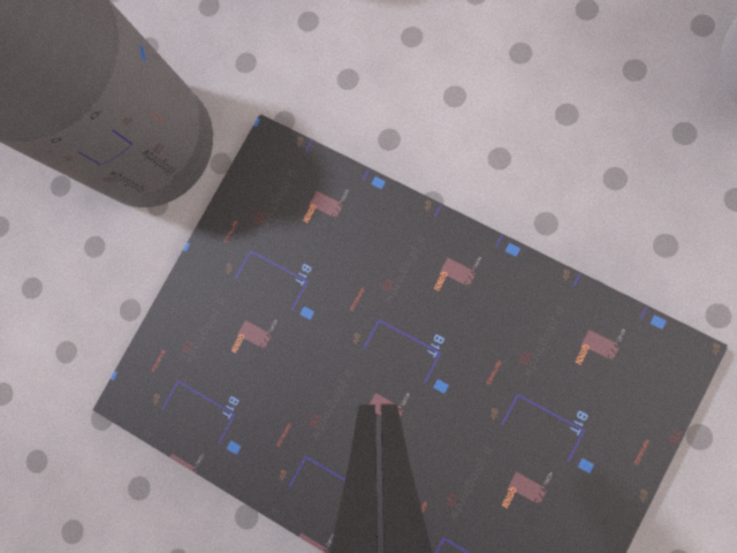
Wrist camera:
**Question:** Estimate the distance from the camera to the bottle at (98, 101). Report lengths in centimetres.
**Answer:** Looks like 17.9 cm.

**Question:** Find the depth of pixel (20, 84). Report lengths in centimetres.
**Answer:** 16.0 cm or so.

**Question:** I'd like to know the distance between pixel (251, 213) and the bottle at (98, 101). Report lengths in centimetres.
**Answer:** It comes to 7.1 cm.

